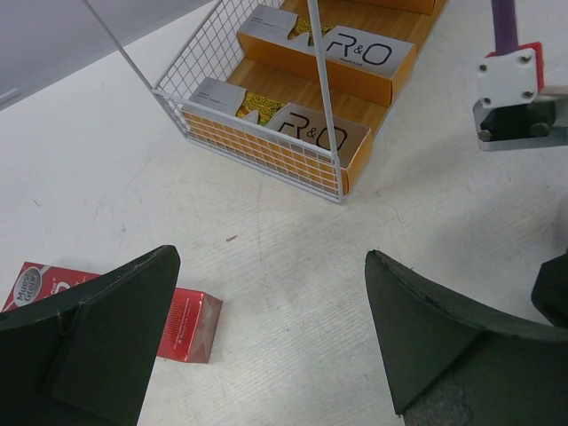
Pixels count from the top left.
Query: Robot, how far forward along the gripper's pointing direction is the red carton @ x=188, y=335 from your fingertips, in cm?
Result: 1.8 cm.
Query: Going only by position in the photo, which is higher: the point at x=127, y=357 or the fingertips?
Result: The fingertips.
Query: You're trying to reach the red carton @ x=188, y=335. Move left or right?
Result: Left.
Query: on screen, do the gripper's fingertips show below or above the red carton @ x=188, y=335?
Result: Above.
